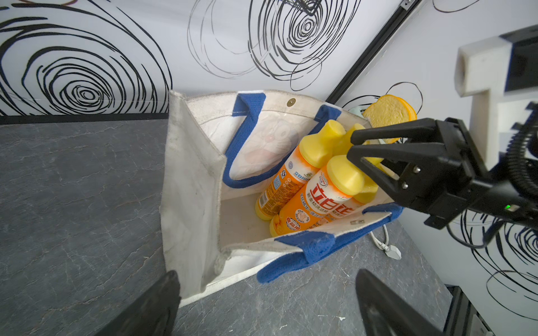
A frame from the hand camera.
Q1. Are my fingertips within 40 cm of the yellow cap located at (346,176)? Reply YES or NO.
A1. YES

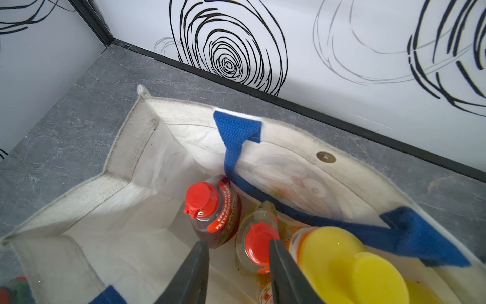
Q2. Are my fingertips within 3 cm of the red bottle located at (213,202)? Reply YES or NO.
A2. NO

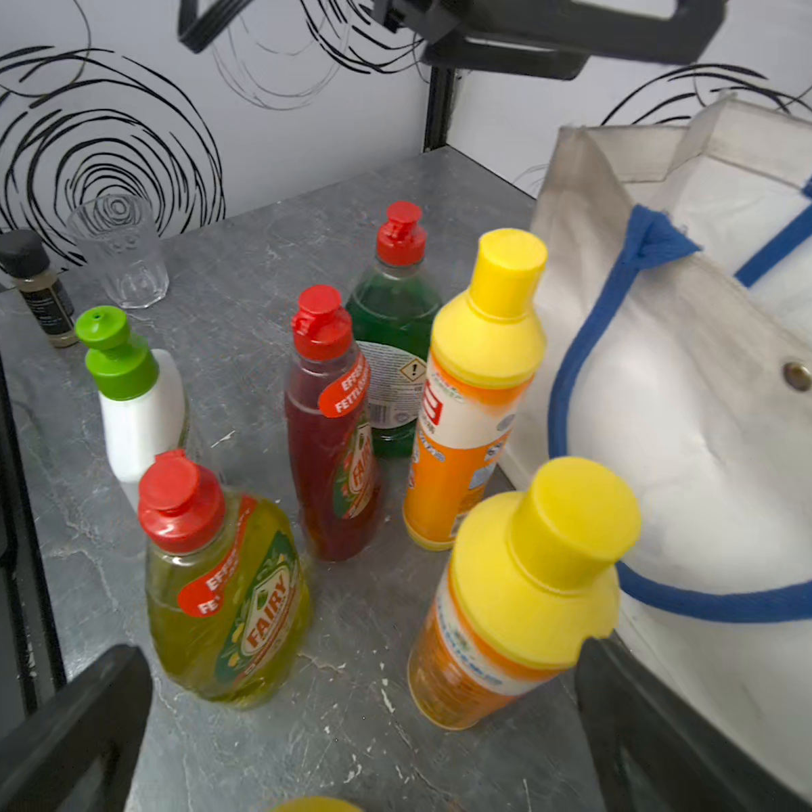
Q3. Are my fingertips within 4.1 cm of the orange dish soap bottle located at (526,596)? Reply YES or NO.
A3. NO

